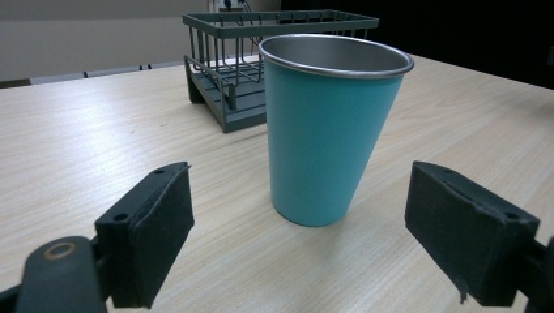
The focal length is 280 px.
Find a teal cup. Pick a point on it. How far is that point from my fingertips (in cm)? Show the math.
Where the fingertips would meet: pixel (301, 175), depth: about 11.4 cm
Teal cup: pixel (333, 74), depth: about 12.4 cm
Ahead = object depth - fingertip depth = 12.4 - 11.4 = 1.0 cm
Right of the fingertips: about 1.5 cm
Down from the fingertips: about -4.3 cm
Total distance = sqrt(ahead^2 + right^2 + down^2) = sqrt(1.0^2 + 1.5^2 + (-4.3)^2) = 4.7 cm
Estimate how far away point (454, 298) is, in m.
0.16
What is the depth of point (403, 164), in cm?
27.1
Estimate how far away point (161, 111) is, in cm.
33.8
